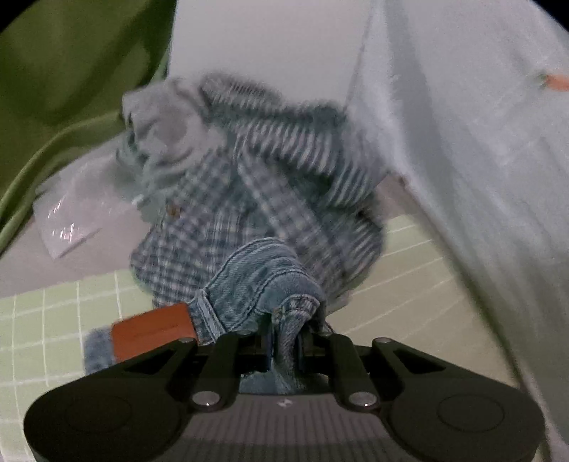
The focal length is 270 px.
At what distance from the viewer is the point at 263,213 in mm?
202

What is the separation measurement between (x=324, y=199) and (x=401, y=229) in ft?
0.776

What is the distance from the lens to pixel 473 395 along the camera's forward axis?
0.049 m

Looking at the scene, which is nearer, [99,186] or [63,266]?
[63,266]

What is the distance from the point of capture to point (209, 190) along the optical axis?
8.68 inches

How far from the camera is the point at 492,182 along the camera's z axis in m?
0.277

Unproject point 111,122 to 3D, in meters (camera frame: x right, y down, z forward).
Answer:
(-0.259, -0.198, 0.301)

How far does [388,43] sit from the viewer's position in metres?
0.344

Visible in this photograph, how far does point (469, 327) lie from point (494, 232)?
14.2cm

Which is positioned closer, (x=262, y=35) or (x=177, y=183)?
(x=177, y=183)

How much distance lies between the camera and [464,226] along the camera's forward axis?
336 mm

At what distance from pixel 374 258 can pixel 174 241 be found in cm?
23.9

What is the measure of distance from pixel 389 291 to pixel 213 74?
38.3 centimetres

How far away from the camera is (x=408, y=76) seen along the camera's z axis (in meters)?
0.342

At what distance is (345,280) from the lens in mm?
266

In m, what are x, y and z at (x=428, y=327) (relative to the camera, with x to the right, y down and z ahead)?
(0.180, 0.091, 0.287)

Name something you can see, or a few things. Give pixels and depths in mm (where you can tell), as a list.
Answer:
- green cloth (64, 71)
- green grid mat (53, 320)
- grey garment (167, 132): 253 mm
- clear plastic bag (71, 217)
- crumpled blue plaid shirt (270, 178): 208 mm

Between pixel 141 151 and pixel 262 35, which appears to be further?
pixel 262 35
